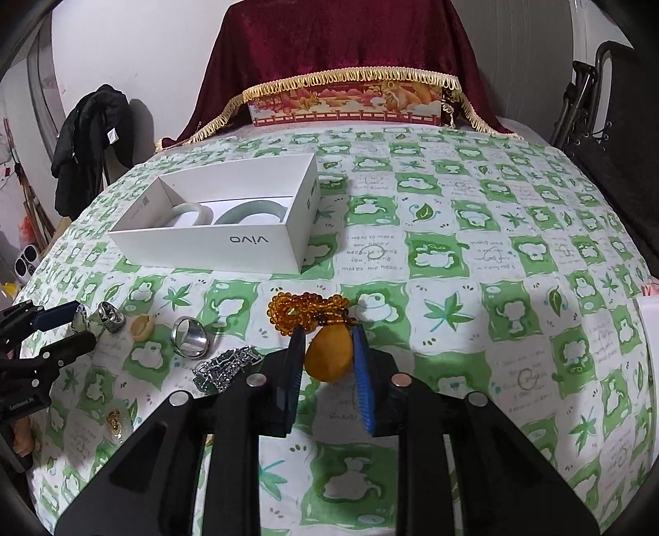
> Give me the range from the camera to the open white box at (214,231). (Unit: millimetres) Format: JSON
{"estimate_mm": 150}
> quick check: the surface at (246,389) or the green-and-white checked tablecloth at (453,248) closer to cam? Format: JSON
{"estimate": "surface at (246,389)"}
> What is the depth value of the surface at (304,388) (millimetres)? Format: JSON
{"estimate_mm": 119}
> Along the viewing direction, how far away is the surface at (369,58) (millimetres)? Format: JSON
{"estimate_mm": 325}
